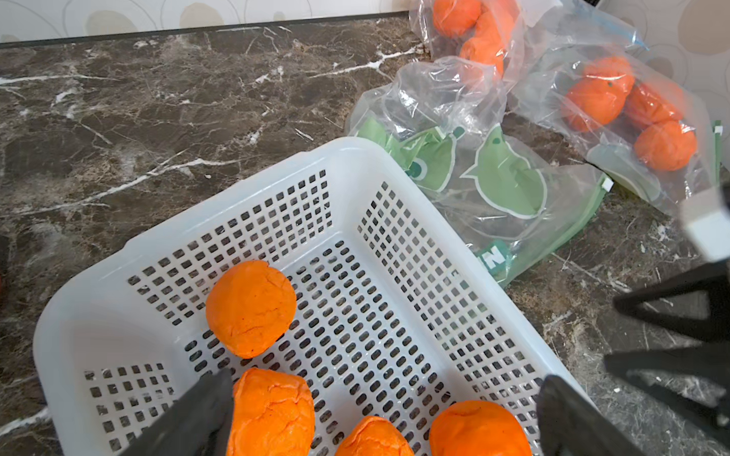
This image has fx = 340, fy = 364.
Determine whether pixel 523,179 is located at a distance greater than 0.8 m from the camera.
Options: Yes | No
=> No
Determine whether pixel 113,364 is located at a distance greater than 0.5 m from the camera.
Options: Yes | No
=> No
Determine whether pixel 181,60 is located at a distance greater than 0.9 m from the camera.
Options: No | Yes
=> No
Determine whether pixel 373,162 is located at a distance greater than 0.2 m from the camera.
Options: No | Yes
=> Yes
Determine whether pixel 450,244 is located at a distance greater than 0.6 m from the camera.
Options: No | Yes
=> No
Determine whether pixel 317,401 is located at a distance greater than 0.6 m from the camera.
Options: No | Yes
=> No
